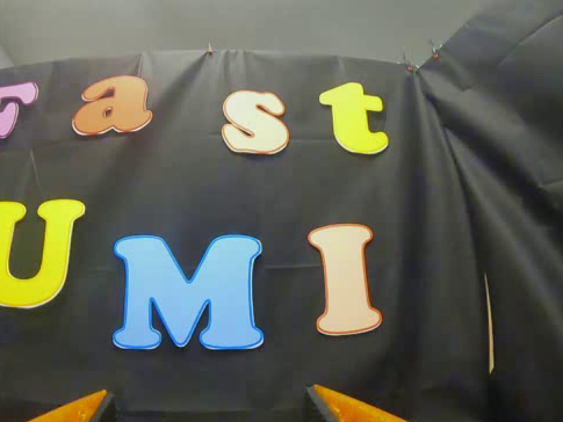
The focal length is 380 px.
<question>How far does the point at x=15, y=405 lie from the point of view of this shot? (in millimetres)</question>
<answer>563mm.</answer>
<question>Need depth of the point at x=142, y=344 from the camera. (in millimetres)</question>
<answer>683mm.</answer>
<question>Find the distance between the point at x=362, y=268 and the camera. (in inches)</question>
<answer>33.1in.</answer>
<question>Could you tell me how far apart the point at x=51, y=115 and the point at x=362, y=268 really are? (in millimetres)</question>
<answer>961mm.</answer>
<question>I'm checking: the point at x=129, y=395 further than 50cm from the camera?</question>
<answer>Yes.</answer>
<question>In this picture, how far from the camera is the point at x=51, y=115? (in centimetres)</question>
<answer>88.2cm.</answer>
